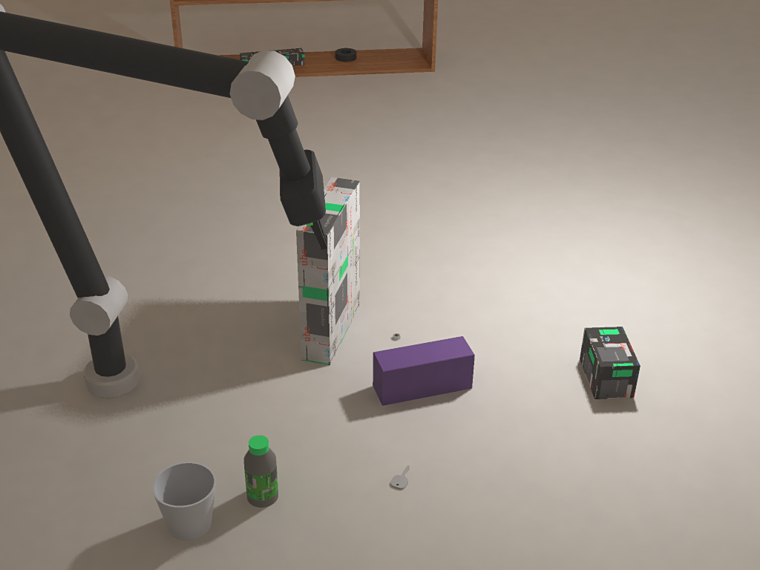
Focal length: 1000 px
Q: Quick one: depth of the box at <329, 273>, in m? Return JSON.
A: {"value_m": 1.71}
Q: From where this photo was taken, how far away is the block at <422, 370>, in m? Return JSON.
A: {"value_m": 1.71}
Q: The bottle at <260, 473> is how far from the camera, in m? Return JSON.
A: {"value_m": 1.49}
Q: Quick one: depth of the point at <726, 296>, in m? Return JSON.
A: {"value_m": 2.01}
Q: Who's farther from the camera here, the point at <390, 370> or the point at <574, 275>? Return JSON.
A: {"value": "point at <574, 275>"}
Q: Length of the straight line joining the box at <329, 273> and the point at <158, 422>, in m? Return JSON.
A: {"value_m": 0.38}
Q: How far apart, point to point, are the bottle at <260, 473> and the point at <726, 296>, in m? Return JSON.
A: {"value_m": 1.05}
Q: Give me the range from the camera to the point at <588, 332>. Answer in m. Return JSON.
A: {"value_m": 1.79}
